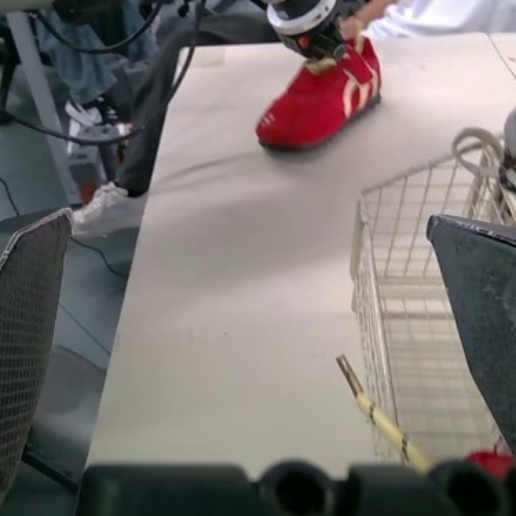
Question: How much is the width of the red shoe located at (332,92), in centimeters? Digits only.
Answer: 6.6

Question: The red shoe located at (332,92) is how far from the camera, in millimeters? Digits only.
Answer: 487

